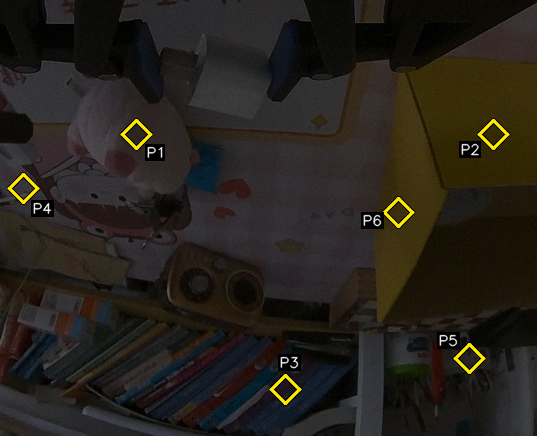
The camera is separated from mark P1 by 23 cm.
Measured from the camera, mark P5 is 72 cm away.
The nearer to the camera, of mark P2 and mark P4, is mark P2.
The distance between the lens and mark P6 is 28 cm.
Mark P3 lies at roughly 63 cm from the camera.
